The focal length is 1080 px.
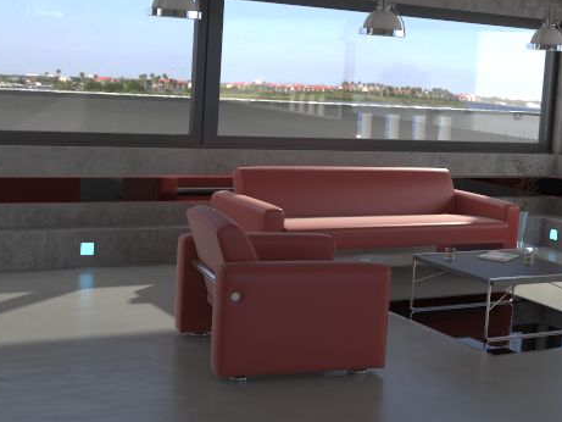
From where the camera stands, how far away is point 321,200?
9571 millimetres

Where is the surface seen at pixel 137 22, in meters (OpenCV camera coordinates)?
(-1.25, -1.65, 9.64)

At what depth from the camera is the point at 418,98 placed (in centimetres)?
1112

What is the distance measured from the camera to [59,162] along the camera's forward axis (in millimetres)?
9366

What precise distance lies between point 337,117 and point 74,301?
372 cm

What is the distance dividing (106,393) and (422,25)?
247 inches

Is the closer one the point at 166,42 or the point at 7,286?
the point at 7,286

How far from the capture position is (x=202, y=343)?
7.04 m

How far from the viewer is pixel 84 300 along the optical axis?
806cm

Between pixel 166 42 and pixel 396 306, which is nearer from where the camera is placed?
pixel 396 306

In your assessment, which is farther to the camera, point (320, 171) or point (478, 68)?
point (478, 68)

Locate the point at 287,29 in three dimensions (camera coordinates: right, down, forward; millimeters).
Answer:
(61, -1723, 10310)

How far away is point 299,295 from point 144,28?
13.9 ft

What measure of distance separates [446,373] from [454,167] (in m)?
5.00

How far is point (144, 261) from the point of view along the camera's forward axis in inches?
375

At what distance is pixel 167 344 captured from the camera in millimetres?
6981

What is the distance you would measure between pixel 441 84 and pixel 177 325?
5129 mm

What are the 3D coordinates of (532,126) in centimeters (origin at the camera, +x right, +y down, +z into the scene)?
(281, -95, 1188)

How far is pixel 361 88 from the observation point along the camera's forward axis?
10784 millimetres

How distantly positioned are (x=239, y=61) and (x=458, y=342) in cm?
396

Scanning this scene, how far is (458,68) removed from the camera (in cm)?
1130

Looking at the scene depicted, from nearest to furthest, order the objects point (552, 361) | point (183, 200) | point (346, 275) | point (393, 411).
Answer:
point (393, 411), point (346, 275), point (552, 361), point (183, 200)

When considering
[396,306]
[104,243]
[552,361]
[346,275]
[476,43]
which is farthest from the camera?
[476,43]
